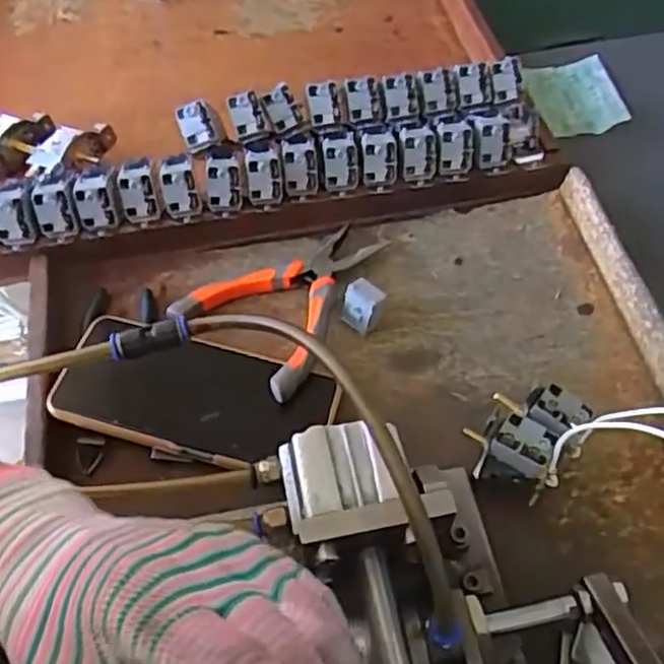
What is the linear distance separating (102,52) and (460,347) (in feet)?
1.402

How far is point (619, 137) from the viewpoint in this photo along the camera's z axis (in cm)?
60.3

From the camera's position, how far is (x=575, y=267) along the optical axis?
1.659ft

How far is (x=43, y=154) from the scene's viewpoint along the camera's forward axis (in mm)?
540

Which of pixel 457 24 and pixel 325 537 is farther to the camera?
pixel 457 24

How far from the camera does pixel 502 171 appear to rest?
1.728ft

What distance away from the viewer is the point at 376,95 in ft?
1.707

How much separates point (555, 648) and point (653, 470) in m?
0.123

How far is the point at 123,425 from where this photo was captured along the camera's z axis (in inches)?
16.32

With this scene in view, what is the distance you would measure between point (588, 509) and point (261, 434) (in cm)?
19.5

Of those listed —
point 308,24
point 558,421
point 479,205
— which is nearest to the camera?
point 558,421

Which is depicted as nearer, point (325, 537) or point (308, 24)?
point (325, 537)

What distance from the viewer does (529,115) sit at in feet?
1.783

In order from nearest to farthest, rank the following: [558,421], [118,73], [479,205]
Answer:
[558,421]
[479,205]
[118,73]

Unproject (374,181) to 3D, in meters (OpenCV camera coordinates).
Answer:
(0.030, -0.108, 0.508)

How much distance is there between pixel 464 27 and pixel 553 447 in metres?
0.458

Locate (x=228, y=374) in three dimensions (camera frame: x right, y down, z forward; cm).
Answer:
(-6.5, 2.7, 44.8)

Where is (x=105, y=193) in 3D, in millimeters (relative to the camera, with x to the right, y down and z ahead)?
(-151, -92, 471)

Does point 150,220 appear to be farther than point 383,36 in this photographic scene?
No

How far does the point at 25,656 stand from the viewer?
8.87 inches

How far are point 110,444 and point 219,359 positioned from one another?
84 mm

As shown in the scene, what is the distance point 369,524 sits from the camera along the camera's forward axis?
12.36 inches

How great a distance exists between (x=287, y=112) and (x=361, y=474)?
292mm
